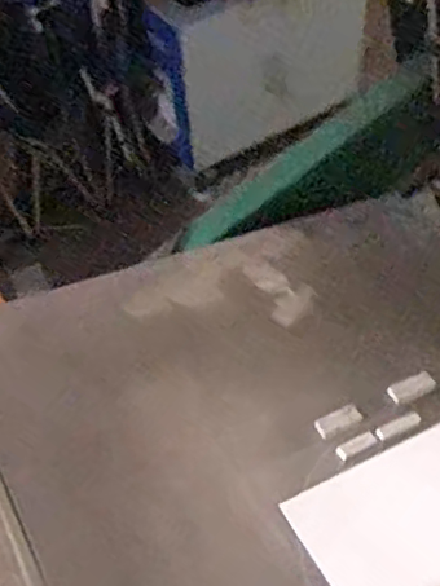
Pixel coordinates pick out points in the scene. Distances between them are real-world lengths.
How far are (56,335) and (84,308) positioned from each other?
0.168 feet

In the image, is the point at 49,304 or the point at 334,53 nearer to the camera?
the point at 49,304

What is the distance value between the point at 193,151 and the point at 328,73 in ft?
1.484

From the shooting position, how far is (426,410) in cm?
80.5

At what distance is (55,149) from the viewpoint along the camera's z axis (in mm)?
2000

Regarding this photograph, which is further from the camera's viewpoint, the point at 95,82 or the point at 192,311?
the point at 95,82

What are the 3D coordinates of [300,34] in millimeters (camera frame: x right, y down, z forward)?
(220, -704, 1985)

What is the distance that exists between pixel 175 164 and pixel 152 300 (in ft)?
4.304

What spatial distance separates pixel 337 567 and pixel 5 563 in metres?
0.305

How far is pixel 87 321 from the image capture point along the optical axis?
0.884 metres

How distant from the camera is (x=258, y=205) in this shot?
1.056 m

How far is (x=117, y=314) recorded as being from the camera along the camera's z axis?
89.6 centimetres

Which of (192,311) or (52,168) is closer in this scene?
(192,311)

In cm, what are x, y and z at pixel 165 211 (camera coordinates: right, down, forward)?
(-17.2, -25.4, 226.9)

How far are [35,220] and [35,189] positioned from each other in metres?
0.118

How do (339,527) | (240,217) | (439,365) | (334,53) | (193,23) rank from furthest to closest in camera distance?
(334,53) → (193,23) → (240,217) → (439,365) → (339,527)

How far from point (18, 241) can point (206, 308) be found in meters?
1.390

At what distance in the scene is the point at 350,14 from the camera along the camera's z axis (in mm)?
2004

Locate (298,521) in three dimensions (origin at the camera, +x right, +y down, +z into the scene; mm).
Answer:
(75, 221, 704)

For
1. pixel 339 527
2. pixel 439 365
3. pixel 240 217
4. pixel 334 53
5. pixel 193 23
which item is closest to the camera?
pixel 339 527

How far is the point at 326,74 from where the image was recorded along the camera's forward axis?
2123 millimetres

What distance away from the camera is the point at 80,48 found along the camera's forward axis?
1968mm

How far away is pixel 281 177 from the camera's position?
1.066 m
